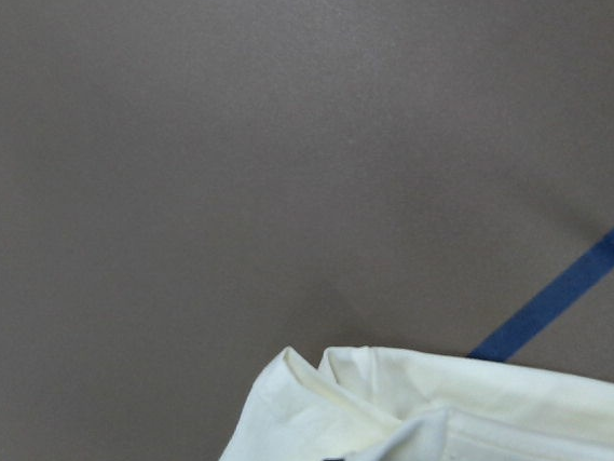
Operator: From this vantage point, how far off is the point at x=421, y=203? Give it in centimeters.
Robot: 18.2 cm
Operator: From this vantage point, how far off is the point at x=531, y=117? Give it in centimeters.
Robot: 17.6 cm
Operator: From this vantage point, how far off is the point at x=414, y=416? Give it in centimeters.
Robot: 17.2 cm
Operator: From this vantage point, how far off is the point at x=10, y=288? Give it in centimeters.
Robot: 21.5 cm
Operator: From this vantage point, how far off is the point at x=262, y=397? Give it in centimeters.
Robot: 18.5 cm
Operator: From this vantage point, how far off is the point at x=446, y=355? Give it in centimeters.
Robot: 17.7 cm
